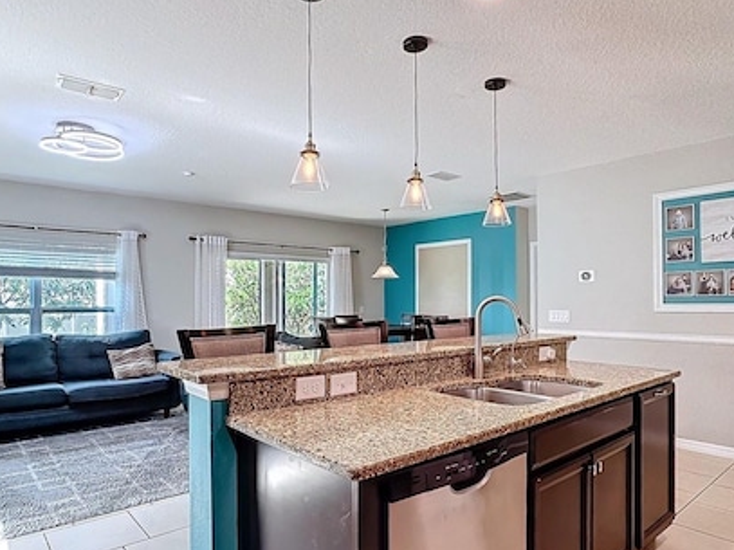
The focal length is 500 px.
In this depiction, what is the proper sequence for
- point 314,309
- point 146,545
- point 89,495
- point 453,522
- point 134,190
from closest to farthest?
point 453,522 → point 146,545 → point 89,495 → point 134,190 → point 314,309

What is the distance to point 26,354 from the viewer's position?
15.7 ft

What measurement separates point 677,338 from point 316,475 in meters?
3.98

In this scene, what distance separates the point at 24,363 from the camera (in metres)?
4.76

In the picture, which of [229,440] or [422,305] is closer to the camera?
[229,440]

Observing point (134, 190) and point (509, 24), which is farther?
point (134, 190)

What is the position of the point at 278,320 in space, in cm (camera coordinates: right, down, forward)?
(-134, 70, 745)

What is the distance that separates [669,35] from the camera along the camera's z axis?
98.5 inches

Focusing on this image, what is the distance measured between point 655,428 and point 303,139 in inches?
121

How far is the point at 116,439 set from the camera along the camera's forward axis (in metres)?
4.29

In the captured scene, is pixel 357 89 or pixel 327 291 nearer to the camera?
pixel 357 89

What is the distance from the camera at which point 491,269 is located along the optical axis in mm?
7177

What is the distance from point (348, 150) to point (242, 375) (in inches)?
121

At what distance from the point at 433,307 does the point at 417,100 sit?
16.7 feet

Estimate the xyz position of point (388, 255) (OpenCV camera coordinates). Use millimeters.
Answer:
(368, -326, 8785)

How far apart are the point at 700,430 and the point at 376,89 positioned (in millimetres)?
3715

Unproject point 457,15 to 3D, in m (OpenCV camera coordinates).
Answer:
(0.40, -1.15, 2.31)

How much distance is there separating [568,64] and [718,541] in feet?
8.73

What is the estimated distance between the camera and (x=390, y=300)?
8743 millimetres

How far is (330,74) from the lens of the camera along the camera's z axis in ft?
9.47

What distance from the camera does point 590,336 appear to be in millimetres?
4712

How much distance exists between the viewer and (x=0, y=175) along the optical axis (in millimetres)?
5015

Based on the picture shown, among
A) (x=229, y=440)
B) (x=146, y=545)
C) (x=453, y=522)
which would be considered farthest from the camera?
(x=146, y=545)
